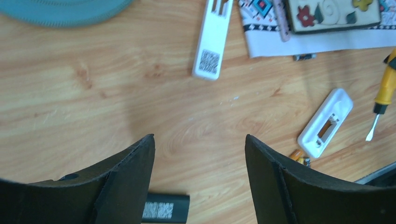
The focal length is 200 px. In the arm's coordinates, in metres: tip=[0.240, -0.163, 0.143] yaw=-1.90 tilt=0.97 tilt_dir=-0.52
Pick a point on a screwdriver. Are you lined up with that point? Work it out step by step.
Screwdriver: at (386, 86)
Where the gripper would land if it went straight down: (172, 131)
Offset right in the picture ≈ 0.261 m
Offset up in the picture ≈ 0.063 m
Picture right, in the arm's axes = (cos(yaw), sin(yaw)) = (cos(-1.90), sin(-1.90)) = (-0.323, -0.946)
Picture up, in the arm's axes = (-sin(yaw), cos(yaw)) = (0.946, -0.323)
Move = offset right × picture right + offset up × picture up = 0.261 × (-0.323, -0.946) + 0.063 × (0.946, -0.323) = (-0.025, -0.267) m
New position = tip + move = (0.240, -0.163) + (-0.025, -0.267) = (0.215, -0.430) m
Distance to move = √((-0.025)² + (-0.267)²) = 0.268 m
Lined up (within 0.02 m)? 0.268 ≥ 0.02, so no
